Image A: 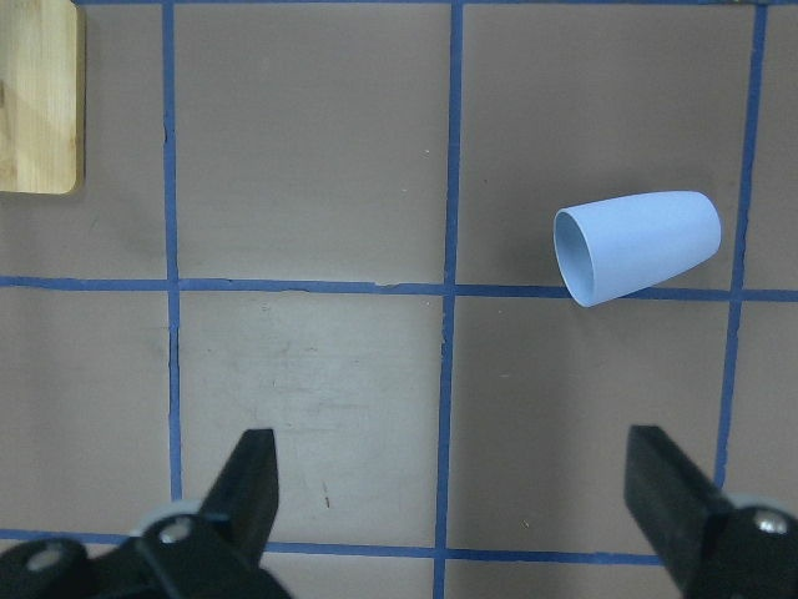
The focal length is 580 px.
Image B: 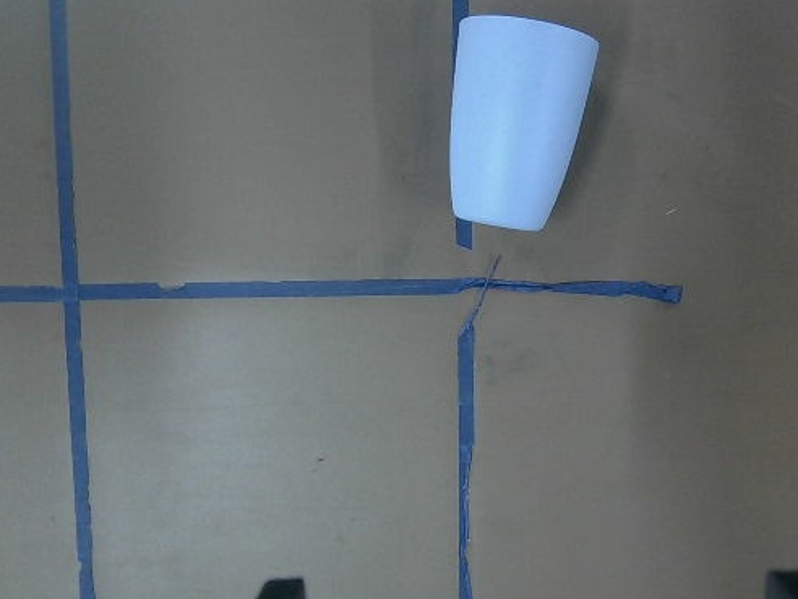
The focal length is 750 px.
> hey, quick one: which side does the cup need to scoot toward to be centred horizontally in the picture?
left
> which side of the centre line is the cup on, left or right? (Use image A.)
right
